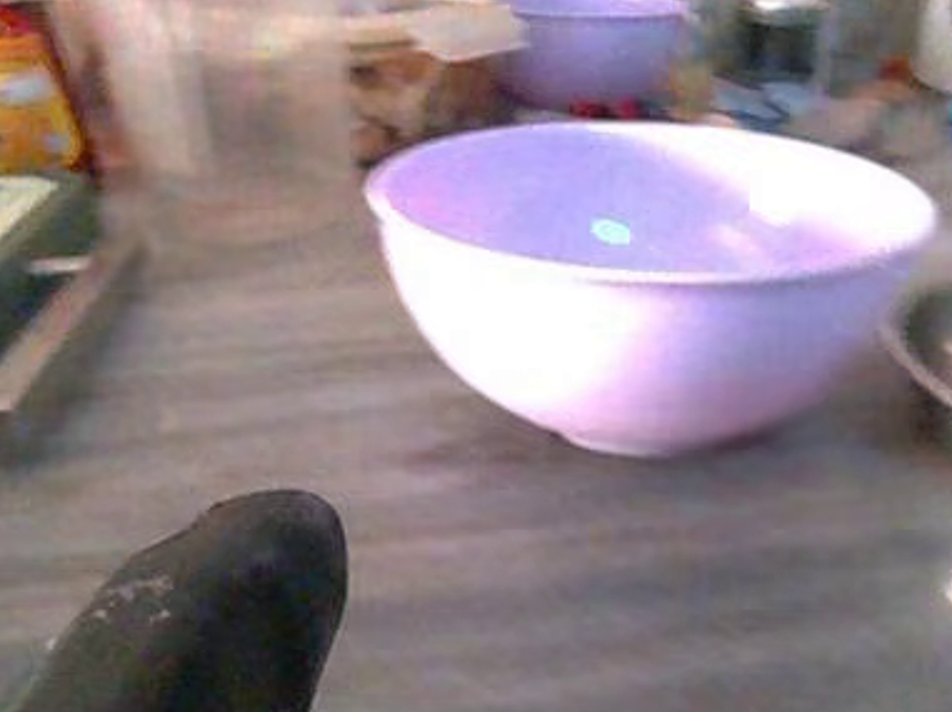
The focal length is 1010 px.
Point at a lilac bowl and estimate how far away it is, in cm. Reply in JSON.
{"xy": [653, 288], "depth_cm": 20.0}
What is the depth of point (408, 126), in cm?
48.6
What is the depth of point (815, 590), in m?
0.223
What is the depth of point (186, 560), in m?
0.075
